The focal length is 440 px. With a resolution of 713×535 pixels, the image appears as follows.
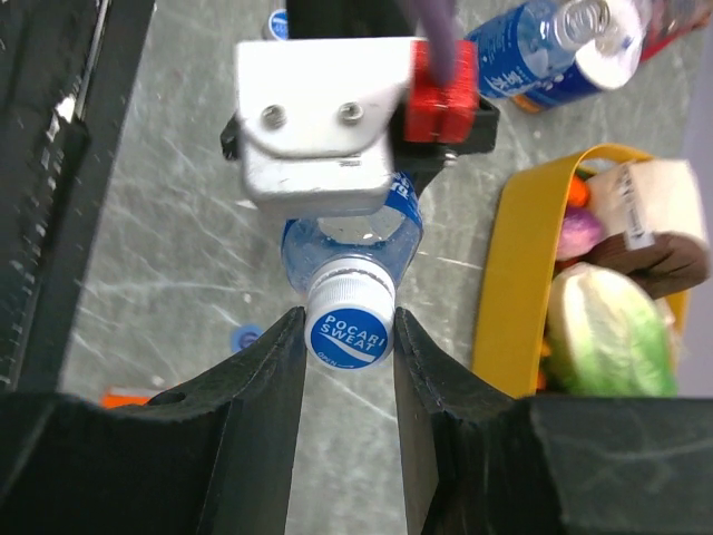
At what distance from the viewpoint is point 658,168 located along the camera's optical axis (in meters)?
0.44

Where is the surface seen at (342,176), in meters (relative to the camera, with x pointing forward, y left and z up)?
(0.117, 0.006, 0.024)

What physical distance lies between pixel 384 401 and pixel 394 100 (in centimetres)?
41.7

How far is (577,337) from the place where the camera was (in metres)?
0.42

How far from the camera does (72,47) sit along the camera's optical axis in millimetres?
347

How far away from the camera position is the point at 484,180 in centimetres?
51.4

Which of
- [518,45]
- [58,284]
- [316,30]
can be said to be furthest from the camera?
[58,284]

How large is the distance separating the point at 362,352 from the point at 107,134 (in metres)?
0.34

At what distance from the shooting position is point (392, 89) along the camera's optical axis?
0.11m

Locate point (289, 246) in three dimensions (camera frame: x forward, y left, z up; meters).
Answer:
(0.176, 0.030, 0.007)

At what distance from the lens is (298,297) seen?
0.43 m

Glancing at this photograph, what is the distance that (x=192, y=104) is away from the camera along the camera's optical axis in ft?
1.26

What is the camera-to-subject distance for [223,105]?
39.5cm

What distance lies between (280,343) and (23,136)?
0.36 meters

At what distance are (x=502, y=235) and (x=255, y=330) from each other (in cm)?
28.7

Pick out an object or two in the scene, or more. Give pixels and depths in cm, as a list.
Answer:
- bottle cap [349, 327]: 13.6 cm
- upright bottle [351, 240]: 16.0 cm

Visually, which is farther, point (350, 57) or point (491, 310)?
point (491, 310)

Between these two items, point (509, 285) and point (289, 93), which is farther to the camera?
point (509, 285)
